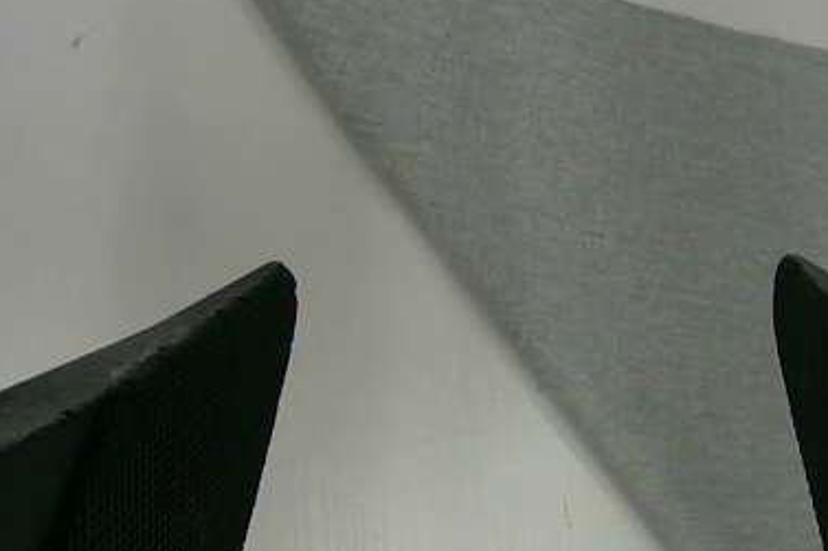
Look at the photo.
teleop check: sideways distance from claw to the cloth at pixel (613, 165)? 40 millimeters right.
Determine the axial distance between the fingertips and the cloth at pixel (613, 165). 185 millimeters.
